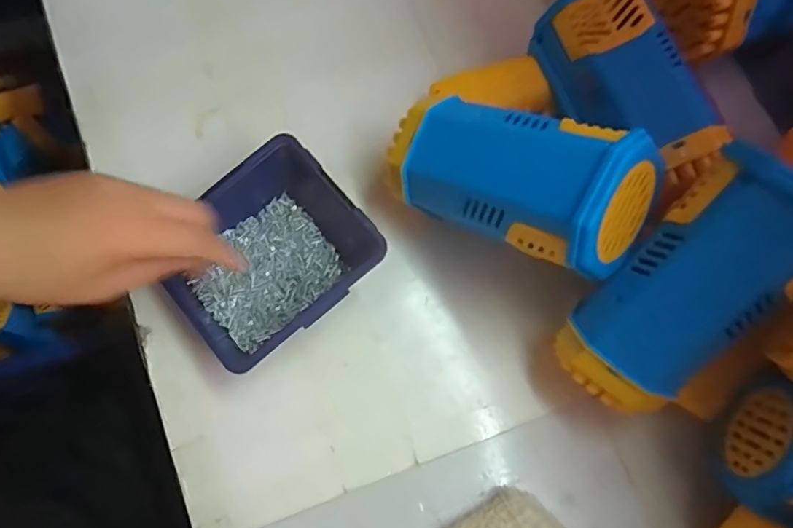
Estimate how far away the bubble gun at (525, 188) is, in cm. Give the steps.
Opposite edges: (401, 122), (648, 215)
Physical span ≈ 15.7 cm
Span in the image = sqrt((648 - 401)^2 + (215 - 122)^2) = 264 px
Focal length ≈ 530 px
Depth = focal length * physical span / span in the image = 530 * 15.7 / 264 = 31.5 cm
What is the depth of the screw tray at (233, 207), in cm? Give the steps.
Opposite edges: (188, 320), (343, 192)
Physical span ≈ 13.4 cm
Span in the image = sqrt((343 - 188)^2 + (320 - 192)^2) = 201 px
Depth = focal length * physical span / span in the image = 530 * 13.4 / 201 = 35.3 cm
